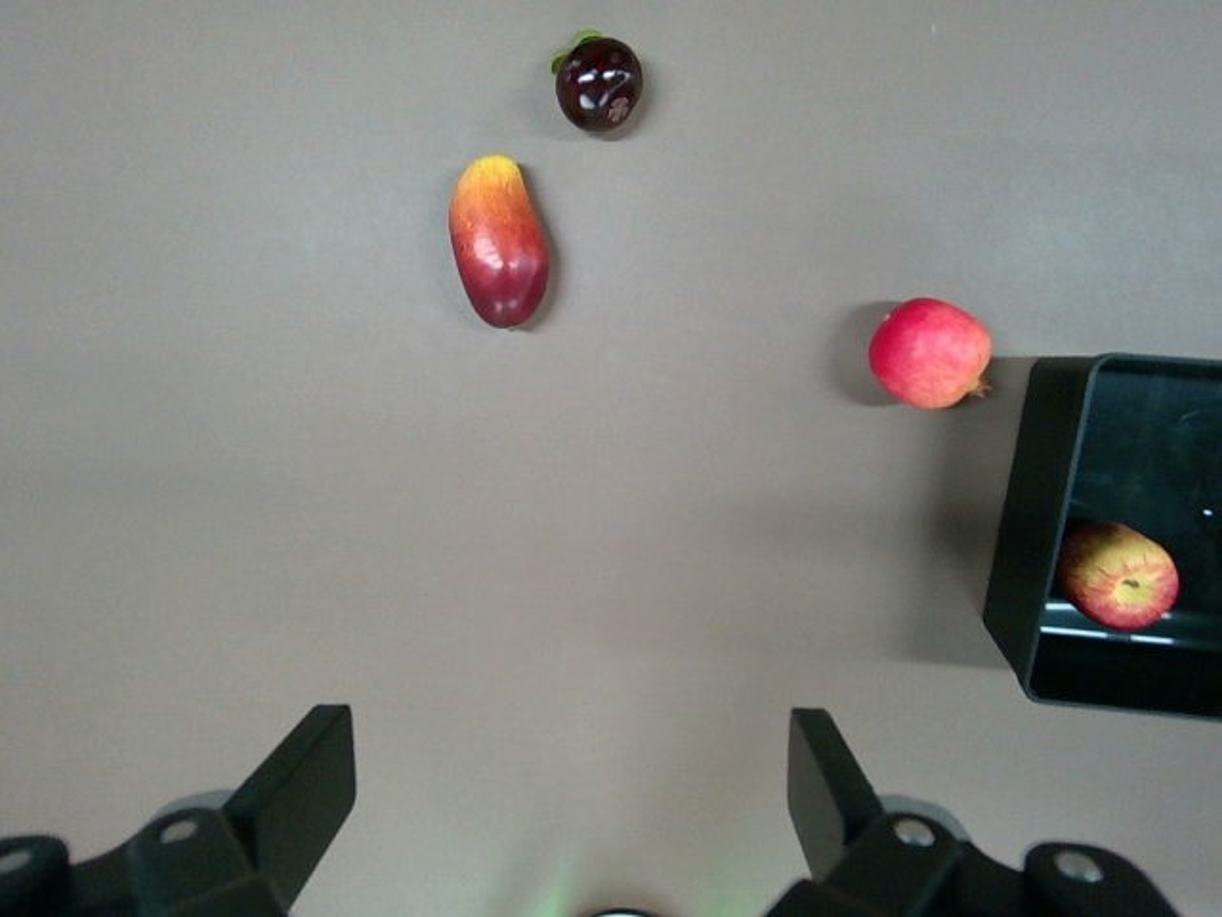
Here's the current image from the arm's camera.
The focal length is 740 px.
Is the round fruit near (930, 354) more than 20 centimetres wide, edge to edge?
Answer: no
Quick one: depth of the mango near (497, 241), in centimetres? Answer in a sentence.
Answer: From the lens, the mango near (497, 241) is about 52.1 centimetres away.
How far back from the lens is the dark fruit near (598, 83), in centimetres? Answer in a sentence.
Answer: The distance between the lens and the dark fruit near (598, 83) is 49.4 centimetres.
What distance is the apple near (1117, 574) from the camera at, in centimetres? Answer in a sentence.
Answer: Along the camera's viewing axis, the apple near (1117, 574) is 51.3 centimetres out.
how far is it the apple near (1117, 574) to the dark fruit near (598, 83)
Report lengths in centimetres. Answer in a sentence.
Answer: The distance separating the apple near (1117, 574) and the dark fruit near (598, 83) is roughly 49.3 centimetres.
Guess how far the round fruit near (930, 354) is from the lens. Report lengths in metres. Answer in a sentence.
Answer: The depth of the round fruit near (930, 354) is 0.494 metres.
